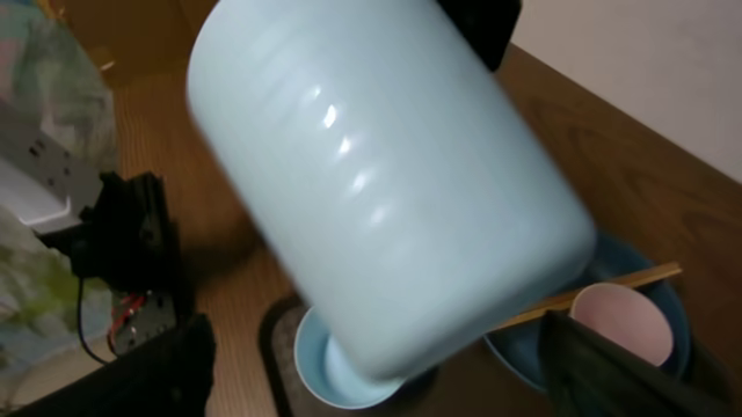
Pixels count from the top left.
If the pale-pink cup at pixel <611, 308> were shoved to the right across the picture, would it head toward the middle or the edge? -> the edge
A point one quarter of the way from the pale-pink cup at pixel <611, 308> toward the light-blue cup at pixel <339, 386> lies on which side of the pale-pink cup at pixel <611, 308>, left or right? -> left
